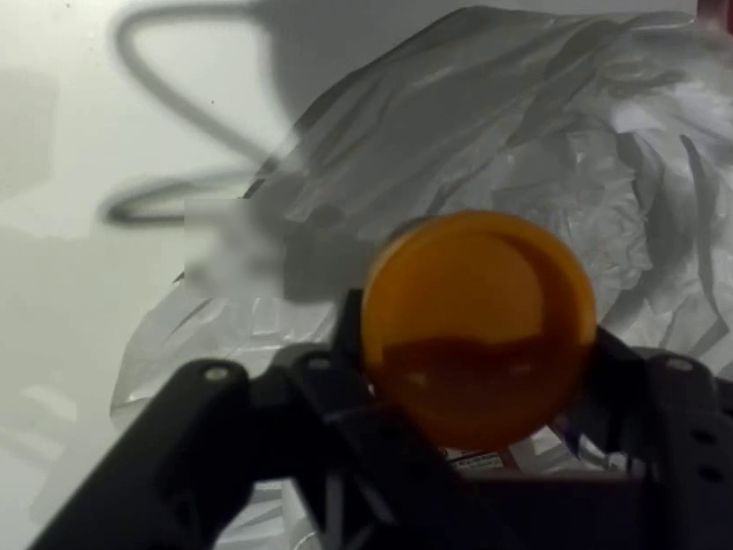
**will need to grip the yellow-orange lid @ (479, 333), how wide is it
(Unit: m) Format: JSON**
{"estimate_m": 0.050}

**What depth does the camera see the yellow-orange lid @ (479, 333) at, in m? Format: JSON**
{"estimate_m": 0.138}

